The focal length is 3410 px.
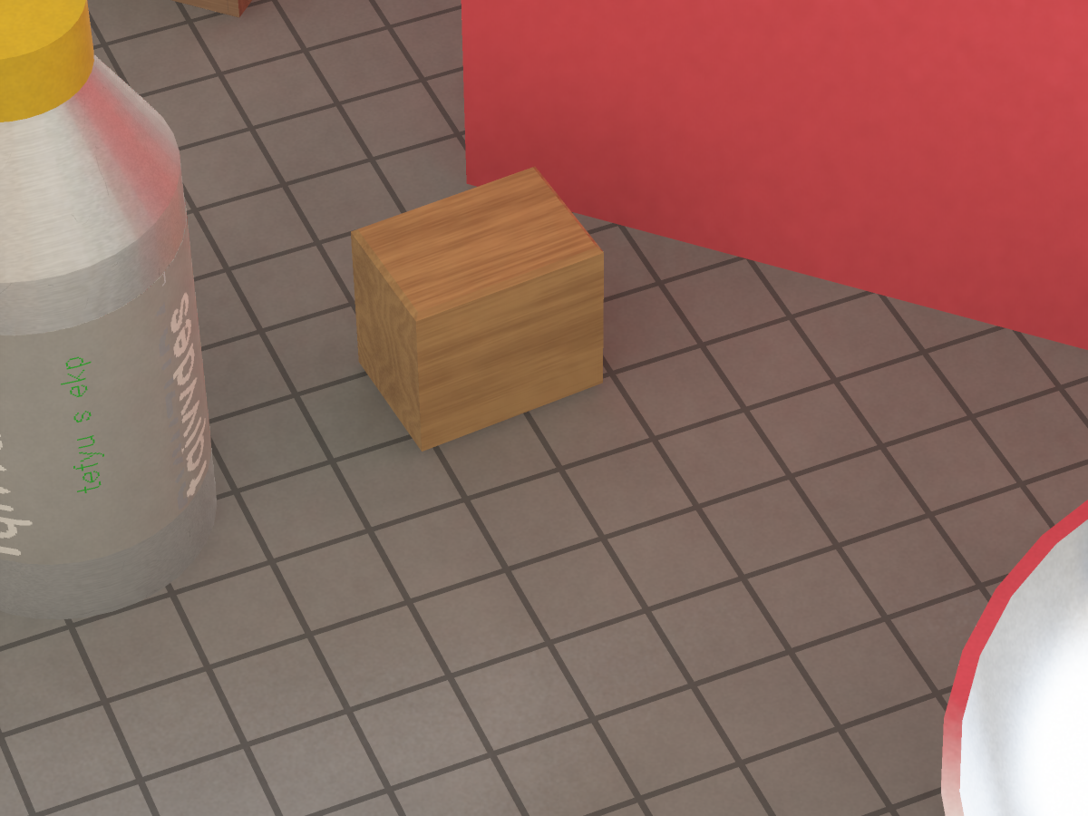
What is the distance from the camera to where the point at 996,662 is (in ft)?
1.856

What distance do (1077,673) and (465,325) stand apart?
0.430 ft

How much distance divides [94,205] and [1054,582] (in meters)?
0.173

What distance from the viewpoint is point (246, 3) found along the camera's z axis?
74.2 cm

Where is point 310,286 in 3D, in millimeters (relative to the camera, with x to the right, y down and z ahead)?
(-47, -24, 682)

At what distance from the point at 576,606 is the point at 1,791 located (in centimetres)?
10.9

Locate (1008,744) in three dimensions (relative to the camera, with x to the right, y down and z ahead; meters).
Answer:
(0.077, 0.056, 0.564)

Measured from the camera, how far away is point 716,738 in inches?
23.60

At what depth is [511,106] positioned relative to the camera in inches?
26.89

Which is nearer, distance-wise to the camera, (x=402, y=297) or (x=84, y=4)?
(x=84, y=4)

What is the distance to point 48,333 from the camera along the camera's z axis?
1.867 feet

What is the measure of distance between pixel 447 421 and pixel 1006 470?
0.348ft

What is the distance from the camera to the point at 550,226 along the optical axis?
0.640 metres

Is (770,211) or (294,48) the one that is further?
(294,48)

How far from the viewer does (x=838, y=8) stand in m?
0.633

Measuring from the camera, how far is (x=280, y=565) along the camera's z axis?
0.629 meters

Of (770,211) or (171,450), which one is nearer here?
(171,450)

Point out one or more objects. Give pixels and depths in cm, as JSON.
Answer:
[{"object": "block", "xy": [479, 307], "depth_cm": 62.9}]
